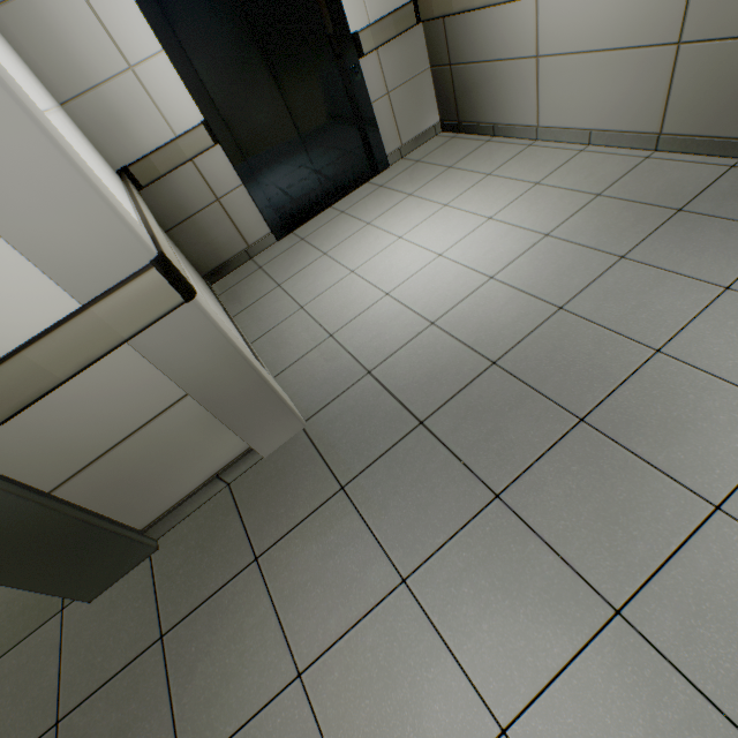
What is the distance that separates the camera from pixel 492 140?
3.61 meters

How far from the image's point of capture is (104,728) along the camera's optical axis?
147cm

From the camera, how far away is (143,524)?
1.88 meters

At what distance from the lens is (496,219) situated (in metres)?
2.75

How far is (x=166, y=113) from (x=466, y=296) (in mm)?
2735

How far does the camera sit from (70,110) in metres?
2.60

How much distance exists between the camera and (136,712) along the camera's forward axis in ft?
4.81

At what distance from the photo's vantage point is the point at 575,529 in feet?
4.43

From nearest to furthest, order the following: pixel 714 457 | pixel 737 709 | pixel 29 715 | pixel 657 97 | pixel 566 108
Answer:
pixel 737 709 → pixel 714 457 → pixel 29 715 → pixel 657 97 → pixel 566 108

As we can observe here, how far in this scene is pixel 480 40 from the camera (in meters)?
3.16

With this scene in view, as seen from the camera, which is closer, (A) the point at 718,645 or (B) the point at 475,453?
(A) the point at 718,645

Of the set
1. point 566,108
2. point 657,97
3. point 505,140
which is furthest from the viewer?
point 505,140

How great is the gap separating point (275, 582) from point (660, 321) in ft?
7.05

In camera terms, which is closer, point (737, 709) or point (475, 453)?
point (737, 709)

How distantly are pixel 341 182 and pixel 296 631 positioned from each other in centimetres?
398

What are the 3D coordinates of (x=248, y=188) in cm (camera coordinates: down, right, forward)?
(-167, -112, 342)

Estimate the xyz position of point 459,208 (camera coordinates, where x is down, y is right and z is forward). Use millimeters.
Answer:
(-1319, 742, 3025)

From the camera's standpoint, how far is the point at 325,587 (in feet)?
4.99

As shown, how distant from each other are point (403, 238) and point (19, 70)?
2.33 m

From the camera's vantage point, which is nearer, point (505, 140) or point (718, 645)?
point (718, 645)

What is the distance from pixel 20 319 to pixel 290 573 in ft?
4.52

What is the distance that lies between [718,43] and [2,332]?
366cm

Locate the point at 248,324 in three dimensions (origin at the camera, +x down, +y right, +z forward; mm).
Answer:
(-361, -980, 3002)
